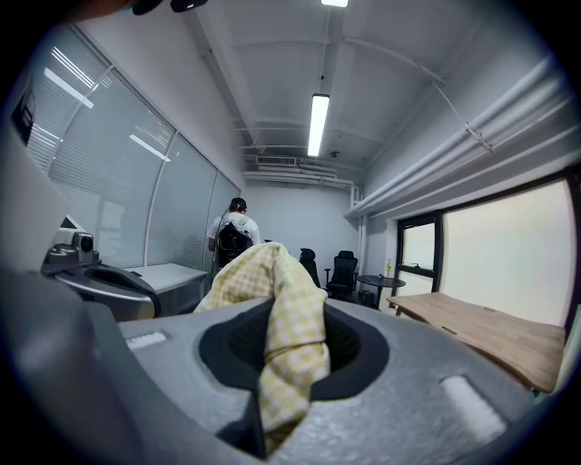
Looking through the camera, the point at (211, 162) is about 2.2 meters away.
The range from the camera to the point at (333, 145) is 2.9 meters.
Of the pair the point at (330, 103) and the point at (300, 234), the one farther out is the point at (300, 234).
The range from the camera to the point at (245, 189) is 3.7 meters.
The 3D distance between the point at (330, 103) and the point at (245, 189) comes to 2.9 meters.
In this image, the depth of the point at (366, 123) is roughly 2.0 meters.
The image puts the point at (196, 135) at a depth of 1.6 meters.
